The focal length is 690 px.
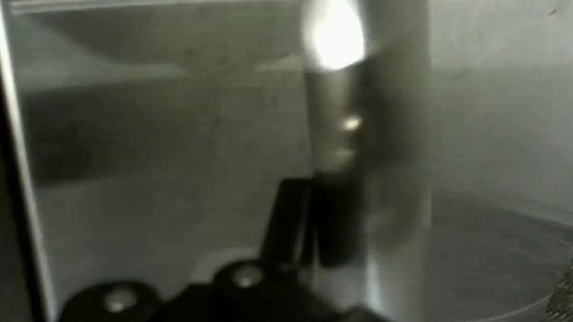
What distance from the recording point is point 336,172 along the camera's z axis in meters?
0.136

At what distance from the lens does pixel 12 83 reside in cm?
13.1

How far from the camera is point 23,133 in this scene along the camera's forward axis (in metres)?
0.135

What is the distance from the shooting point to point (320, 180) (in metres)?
0.141

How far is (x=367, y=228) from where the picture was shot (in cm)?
13.8

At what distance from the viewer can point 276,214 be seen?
0.465 feet

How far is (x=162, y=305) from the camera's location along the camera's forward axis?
0.114 meters
